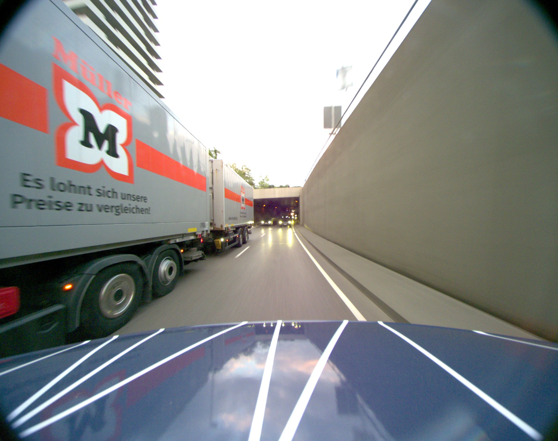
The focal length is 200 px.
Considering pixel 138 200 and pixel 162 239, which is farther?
pixel 162 239

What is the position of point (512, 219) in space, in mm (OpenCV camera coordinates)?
(2585, -40, 2177)

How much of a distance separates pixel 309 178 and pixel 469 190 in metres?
18.8

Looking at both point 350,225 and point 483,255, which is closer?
point 483,255

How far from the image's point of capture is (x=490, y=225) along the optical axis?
2394 millimetres

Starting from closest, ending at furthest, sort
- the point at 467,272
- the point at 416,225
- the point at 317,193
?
1. the point at 467,272
2. the point at 416,225
3. the point at 317,193

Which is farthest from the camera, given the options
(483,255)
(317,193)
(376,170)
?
(317,193)

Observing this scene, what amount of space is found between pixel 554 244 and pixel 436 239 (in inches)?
55.3

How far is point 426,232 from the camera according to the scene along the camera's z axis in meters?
3.46

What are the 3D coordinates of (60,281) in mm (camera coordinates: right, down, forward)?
(-2614, 705, 2330)

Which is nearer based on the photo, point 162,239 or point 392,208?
point 162,239

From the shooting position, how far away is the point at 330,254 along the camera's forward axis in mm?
8474

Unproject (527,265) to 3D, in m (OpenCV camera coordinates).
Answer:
(2.57, 0.44, 2.03)

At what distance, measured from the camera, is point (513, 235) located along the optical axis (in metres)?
2.15

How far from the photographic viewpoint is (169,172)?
13.5ft

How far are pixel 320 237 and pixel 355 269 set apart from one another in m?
7.47

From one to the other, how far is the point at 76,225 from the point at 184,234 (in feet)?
8.21

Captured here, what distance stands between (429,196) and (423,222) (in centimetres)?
48

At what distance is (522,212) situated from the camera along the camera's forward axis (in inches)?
81.9

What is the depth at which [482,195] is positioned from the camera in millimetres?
2504

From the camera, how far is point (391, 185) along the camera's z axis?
4675mm

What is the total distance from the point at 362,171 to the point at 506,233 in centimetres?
446

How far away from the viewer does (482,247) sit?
8.21 ft
